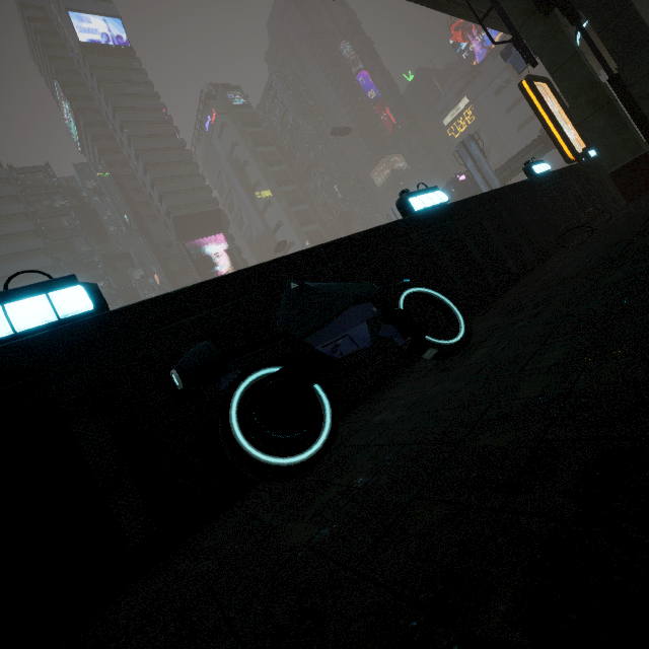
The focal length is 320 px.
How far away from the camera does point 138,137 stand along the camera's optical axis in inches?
2295

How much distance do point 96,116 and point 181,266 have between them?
33.5 metres

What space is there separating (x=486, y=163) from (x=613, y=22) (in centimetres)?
3642

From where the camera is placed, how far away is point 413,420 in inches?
94.3

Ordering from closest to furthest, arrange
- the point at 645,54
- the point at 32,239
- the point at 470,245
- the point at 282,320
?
the point at 282,320 < the point at 470,245 < the point at 645,54 < the point at 32,239

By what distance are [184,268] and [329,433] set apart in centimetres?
6482

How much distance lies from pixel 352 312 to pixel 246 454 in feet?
5.51

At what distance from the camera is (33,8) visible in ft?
208

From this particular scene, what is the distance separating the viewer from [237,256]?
63.3 metres

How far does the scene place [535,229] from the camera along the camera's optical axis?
24.3ft

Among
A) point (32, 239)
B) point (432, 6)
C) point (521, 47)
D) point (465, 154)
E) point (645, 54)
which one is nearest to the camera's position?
point (645, 54)

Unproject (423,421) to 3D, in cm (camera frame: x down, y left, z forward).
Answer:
(68, -69, 227)

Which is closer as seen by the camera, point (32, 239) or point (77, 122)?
point (32, 239)

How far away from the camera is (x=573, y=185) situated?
31.8ft

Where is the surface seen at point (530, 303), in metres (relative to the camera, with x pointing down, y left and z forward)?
(-0.26, -2.55, 4.02)

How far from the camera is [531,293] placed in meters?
4.61

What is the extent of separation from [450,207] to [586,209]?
6.37 m

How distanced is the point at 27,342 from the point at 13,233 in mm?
61556

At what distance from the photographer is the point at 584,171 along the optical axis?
35.1 ft

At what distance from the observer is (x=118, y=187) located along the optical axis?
59.6m

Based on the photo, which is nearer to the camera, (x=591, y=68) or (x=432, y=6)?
(x=591, y=68)

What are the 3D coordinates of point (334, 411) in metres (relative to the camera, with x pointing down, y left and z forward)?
(0.70, -0.08, 2.62)

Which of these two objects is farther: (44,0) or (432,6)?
(44,0)
